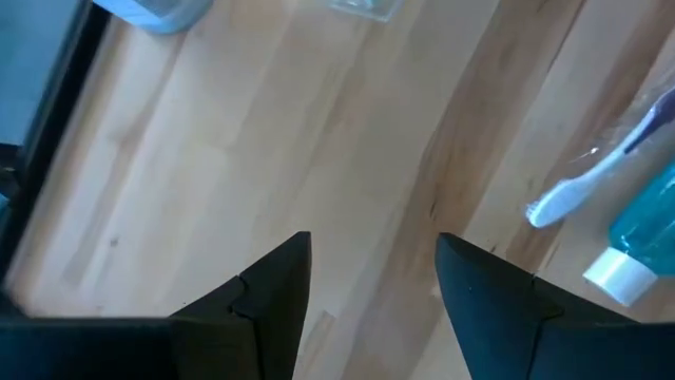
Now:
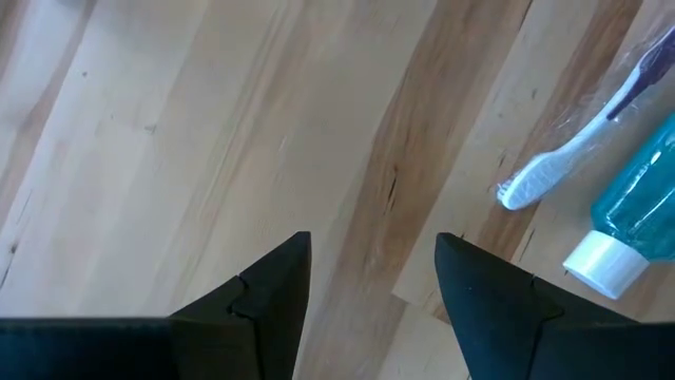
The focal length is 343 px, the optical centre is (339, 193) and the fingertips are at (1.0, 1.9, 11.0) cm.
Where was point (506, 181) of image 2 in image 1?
[534, 202]
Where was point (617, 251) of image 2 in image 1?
[630, 266]
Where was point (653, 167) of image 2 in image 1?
[664, 196]
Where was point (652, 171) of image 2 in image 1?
[663, 199]
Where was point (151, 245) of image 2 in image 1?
[226, 247]
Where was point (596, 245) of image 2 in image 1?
[612, 260]
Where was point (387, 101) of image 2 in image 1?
[432, 127]
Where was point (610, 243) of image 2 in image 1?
[623, 259]
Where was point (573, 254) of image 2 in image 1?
[591, 267]
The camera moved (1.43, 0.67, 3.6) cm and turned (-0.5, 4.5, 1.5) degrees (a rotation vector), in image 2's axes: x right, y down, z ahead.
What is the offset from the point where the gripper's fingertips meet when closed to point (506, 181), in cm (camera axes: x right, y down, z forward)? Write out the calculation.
In image 1: (534, 202)
Lens distortion: small
Without the rotation = (534, 202) rotated by (0.5, -4.5, -1.5) degrees = (500, 194)
Parallax in y = 194 - 181 = 13 px
Pixels from centre = 194 - 193 = 1 px
Depth = (focal length × move down - pixels from centre × move ahead) / parallax = (343 × 0.67 - 1 × 3.6) / 13 = (229.81 - 3.6) / 13 = 226.21 / 13 = 17.4 cm
Right of the camera = (x - centre x) × depth / focal length = (506 - 339) × 17.4 / 343 = 8.5 cm
Down from the camera = (y - centre y) × depth / focal length = (181 - 193) × 17.4 / 343 = -0.6 cm
Offset = (right, down, depth) - fingertips = (8.5, -0.6, 17.4) - (1.0, 1.9, 11.0) = (7.5, -2.5, 6.4) cm
Between the fingers? no
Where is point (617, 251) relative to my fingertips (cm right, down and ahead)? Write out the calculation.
In image 1: (630, 266)
Lens distortion: small
Without the rotation = (630, 266) rotated by (0.5, -4.5, -1.5) degrees = (588, 252)
Parallax in x = 588 - 617 = -29 px
Pixels from centre = 588 - 339 = 249 px
Depth = (focal length × move right - pixels from centre × move ahead) / parallax = (343 × 1.43 - 249 × 3.6) / (-29) = (490.49 - 896.4) / (-29) = -405.91 / (-29) = 14.0 cm
Right of the camera ≈ 11.5 cm
Down from the camera ≈ 2.4 cm
Offset = (right, down, depth) - fingertips = (11.5, 2.4, 14.0) - (1.0, 1.9, 11.0) = (10.5, 0.5, 3.0) cm
Between the fingers? no
